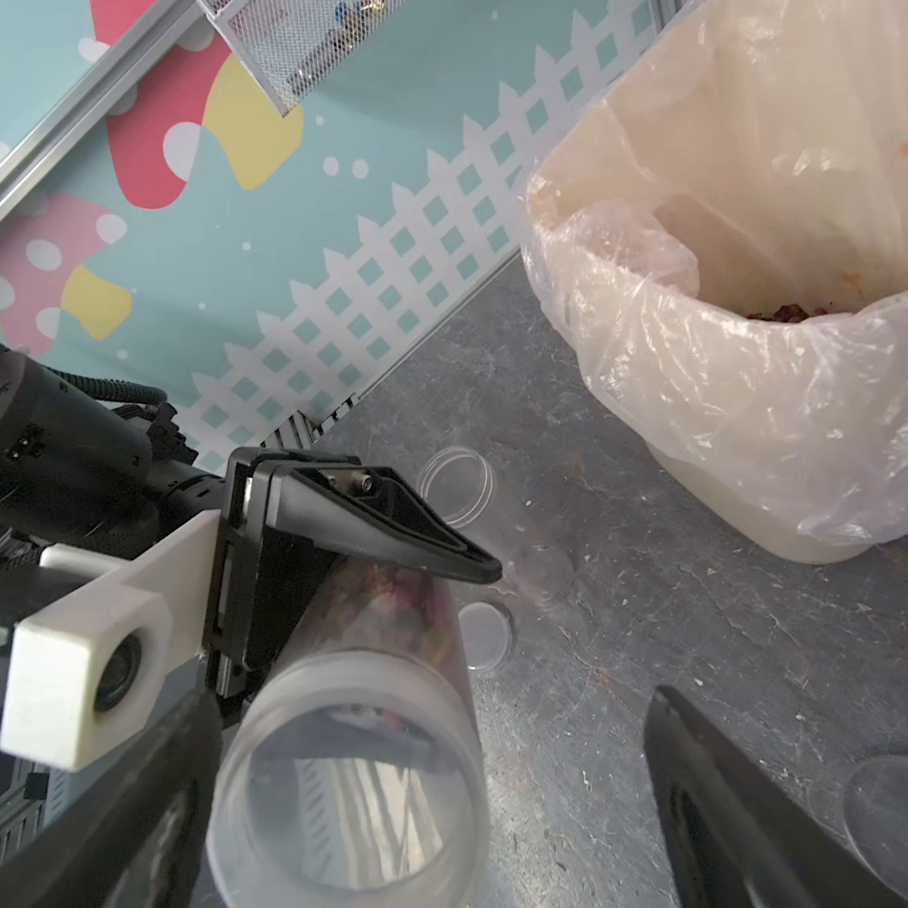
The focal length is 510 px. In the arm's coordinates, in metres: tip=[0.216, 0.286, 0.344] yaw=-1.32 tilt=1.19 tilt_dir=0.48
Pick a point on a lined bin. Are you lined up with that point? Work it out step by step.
Lined bin: pixel (820, 394)
Where the gripper would land if it went straight down: (444, 732)
Gap right in the picture ~ 0.102 m
Gap up in the picture ~ 0.096 m
Picture right, in the arm's axes = (cos(yaw), sin(yaw)) = (cos(-1.32), sin(-1.32)) = (0.248, -0.969)
Picture up, in the arm's axes = (-sin(yaw), cos(yaw)) = (0.969, 0.248)
Move = gap right * picture right + gap up * picture up = 0.102 * (0.248, -0.969) + 0.096 * (0.969, 0.248) = (0.118, -0.075) m
Goal = tip + move = (0.216, 0.286) + (0.118, -0.075) = (0.334, 0.211) m
Distance to move = sqrt(0.118**2 + (-0.075)**2) = 0.140 m
Lined up (within 0.02 m)? 0.140 >= 0.02, so no
